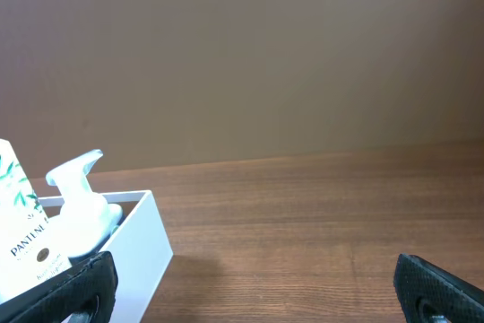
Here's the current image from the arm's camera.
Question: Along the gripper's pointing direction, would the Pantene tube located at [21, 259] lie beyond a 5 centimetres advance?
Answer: Yes.

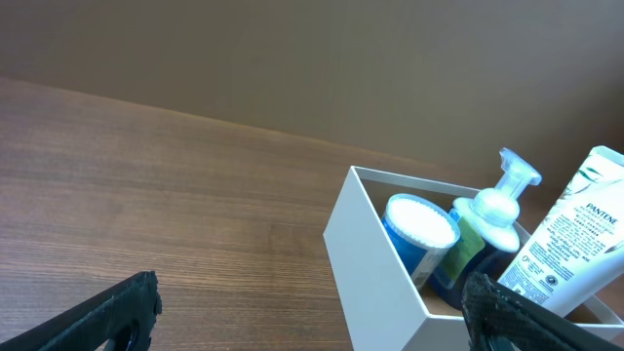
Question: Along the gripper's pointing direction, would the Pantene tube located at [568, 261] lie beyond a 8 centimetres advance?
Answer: Yes.

